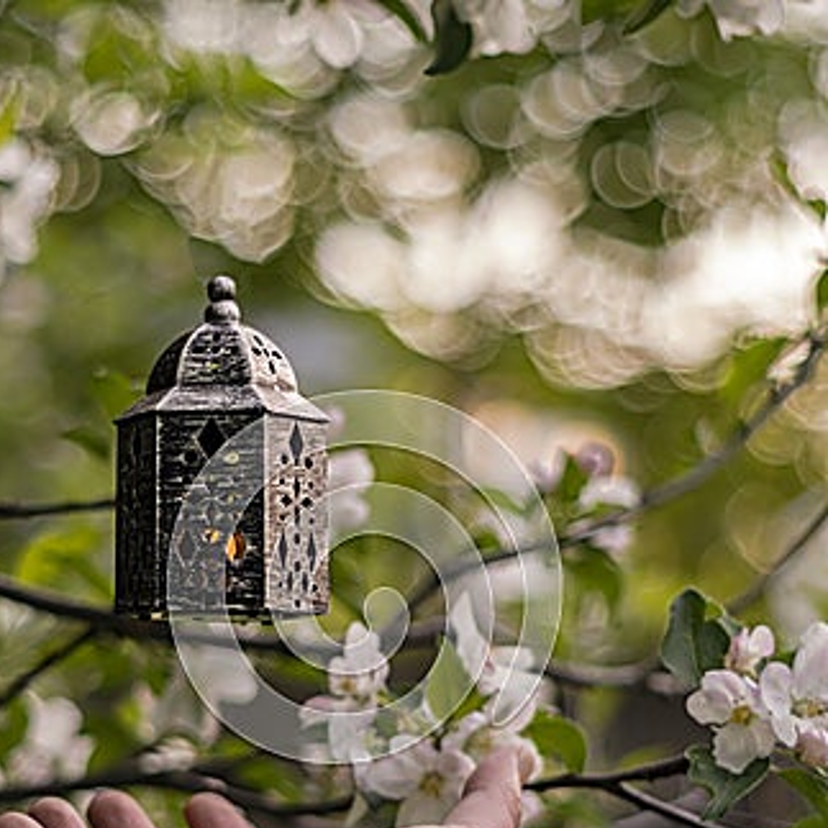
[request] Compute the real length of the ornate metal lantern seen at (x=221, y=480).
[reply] 11.3 centimeters.
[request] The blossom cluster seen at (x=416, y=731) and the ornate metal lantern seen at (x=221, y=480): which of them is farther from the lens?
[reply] The blossom cluster.
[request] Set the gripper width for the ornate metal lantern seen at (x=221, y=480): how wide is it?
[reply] 6.9 centimeters.
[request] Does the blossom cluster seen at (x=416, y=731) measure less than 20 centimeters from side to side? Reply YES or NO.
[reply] YES.
